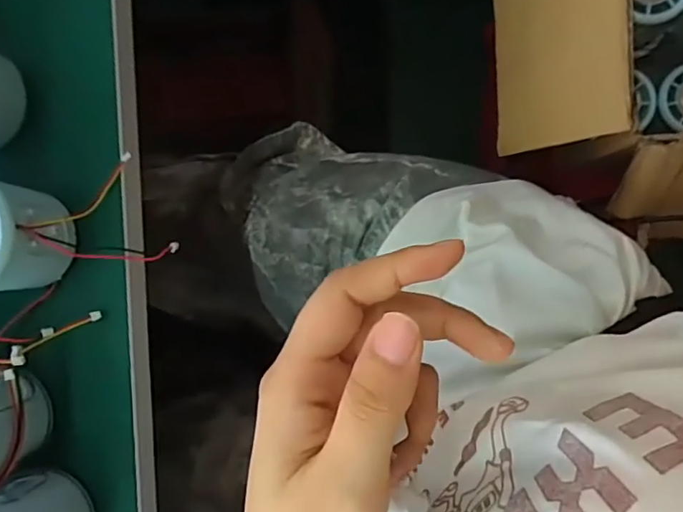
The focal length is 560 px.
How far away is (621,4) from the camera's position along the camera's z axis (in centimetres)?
34.7

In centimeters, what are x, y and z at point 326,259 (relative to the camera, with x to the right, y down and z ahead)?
(-1.0, 0.3, 41.9)

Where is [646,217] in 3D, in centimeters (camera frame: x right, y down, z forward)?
(22.3, -2.8, 39.9)

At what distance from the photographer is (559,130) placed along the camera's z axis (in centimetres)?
38.5

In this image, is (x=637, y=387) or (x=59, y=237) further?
(x=59, y=237)

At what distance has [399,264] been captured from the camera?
0.19 metres

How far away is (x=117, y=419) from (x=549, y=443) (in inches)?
8.46

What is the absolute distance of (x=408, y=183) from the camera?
0.41 m

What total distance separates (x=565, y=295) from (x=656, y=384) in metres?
0.11

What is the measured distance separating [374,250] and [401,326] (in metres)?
0.22

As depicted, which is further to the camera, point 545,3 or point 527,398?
point 545,3

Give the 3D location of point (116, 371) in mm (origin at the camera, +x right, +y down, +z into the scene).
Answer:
(-117, 61, 294)

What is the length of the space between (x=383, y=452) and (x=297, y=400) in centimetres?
3.2

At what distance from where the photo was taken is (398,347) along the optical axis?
16.5 cm

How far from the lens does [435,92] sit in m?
1.03

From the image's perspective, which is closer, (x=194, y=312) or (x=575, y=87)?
(x=575, y=87)

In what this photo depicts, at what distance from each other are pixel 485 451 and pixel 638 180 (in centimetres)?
22.3

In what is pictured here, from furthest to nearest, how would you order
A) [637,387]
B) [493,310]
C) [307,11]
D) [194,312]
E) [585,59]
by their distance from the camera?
[307,11] → [194,312] → [585,59] → [493,310] → [637,387]

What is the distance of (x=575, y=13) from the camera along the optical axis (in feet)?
1.22

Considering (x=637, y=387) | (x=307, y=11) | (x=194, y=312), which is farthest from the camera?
(x=307, y=11)

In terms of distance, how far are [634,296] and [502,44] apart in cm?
21.3

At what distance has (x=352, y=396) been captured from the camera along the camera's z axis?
166 mm

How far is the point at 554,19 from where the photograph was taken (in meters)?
0.38
